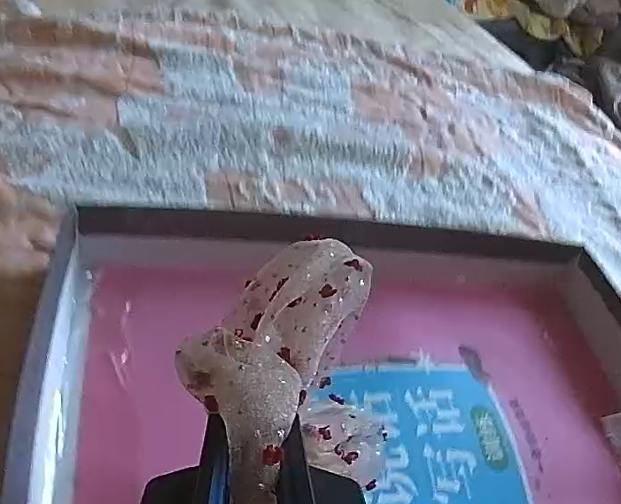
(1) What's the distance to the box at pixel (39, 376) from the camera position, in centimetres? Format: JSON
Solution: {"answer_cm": 17.3}
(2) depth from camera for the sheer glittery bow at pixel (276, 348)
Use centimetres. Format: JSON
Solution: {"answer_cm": 12.6}
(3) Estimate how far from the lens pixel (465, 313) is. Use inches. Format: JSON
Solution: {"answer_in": 11.6}
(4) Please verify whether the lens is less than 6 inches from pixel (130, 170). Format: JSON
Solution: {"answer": false}
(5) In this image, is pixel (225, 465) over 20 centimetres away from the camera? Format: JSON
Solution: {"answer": false}
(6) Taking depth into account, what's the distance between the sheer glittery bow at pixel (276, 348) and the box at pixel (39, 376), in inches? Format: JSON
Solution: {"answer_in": 4.0}
